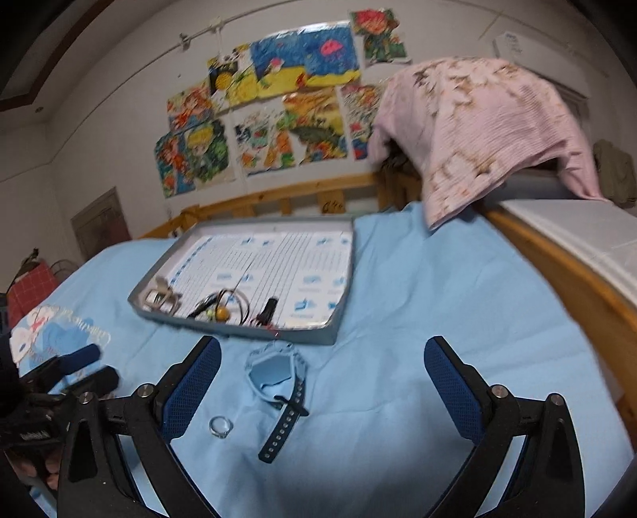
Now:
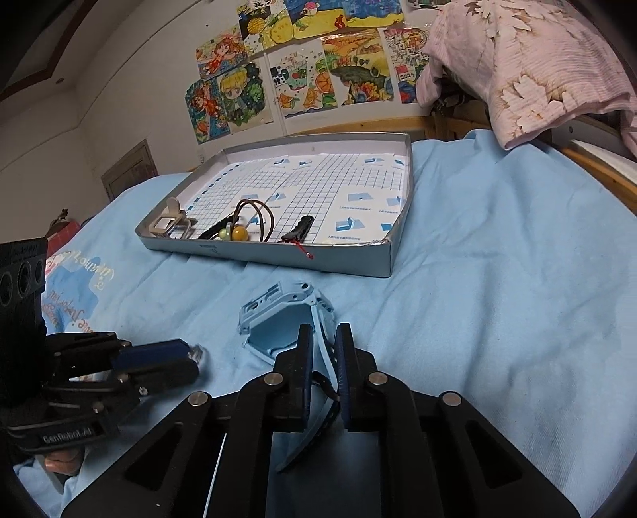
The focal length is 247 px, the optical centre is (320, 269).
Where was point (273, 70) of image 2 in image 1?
[237, 128]
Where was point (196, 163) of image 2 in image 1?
[163, 218]
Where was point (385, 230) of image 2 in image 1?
[331, 310]
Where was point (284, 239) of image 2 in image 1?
[257, 320]
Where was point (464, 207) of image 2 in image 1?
[389, 288]
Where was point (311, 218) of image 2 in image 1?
[276, 300]
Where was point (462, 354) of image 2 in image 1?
[369, 395]
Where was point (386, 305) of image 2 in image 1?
[329, 368]
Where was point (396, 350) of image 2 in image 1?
[334, 395]
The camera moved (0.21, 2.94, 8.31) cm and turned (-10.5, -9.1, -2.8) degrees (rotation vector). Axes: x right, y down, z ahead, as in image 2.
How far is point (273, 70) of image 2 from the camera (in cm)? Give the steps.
Same point in image 1: (237, 128)
Lens distortion: too large to triangulate
Depth by eye ≈ 84.6 cm
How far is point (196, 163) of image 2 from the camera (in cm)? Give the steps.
Same point in image 1: (163, 218)
Lens distortion: too large to triangulate
Depth by eye ≈ 124.5 cm
